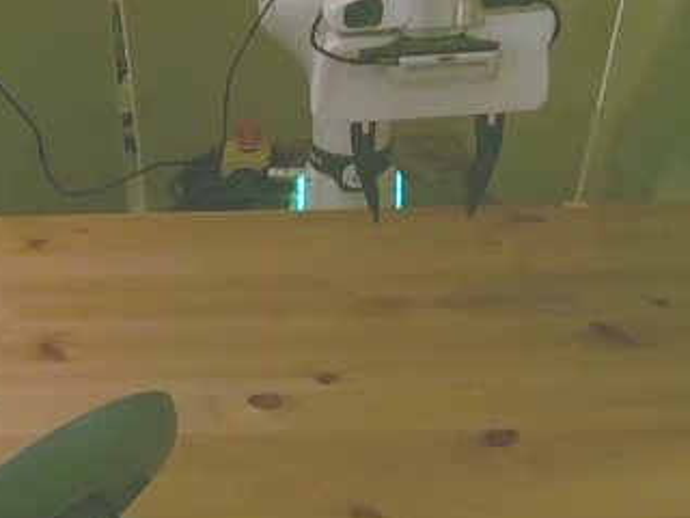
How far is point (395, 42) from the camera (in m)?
0.673
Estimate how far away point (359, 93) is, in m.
0.701
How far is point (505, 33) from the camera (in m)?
0.676
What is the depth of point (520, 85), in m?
0.696
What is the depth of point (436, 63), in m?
0.691
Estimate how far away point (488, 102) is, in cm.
70.3
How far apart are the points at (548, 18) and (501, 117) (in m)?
0.086
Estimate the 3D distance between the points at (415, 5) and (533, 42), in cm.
11.1
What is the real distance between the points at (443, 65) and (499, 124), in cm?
7.5
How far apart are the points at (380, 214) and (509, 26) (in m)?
0.190
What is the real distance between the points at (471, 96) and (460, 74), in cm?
2.1
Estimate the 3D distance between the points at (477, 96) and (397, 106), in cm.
6.6
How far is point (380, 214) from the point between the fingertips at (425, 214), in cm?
4.5
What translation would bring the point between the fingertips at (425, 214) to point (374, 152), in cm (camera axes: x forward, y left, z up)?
-3.9, 5.5, 5.2
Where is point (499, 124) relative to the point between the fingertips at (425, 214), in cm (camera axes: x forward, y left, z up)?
-5.2, -5.0, 7.4
